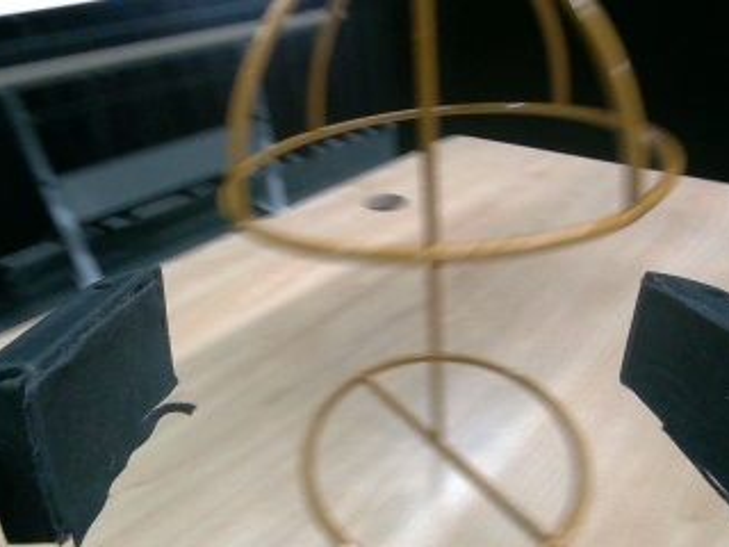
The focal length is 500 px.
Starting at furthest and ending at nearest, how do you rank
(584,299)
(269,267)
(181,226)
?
(181,226) > (269,267) > (584,299)

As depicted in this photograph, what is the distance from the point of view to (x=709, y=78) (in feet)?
3.684

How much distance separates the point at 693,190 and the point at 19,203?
1770 millimetres

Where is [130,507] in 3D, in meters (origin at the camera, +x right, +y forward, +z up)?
(-0.132, 0.274, -0.132)

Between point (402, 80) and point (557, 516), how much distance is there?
154.6 cm

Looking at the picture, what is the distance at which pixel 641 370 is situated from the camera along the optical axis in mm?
90

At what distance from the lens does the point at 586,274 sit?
1.396ft

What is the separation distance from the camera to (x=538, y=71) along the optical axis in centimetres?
149.1

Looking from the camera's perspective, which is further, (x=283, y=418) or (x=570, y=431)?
(x=283, y=418)

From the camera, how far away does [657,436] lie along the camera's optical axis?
28.3cm

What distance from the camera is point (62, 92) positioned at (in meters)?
1.609

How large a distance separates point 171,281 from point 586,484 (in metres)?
0.393

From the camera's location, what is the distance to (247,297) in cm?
44.6

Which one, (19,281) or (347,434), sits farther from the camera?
(19,281)

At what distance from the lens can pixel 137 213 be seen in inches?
85.47

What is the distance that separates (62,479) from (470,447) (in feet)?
0.847

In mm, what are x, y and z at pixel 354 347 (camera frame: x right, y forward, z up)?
(-8, 374, -56)
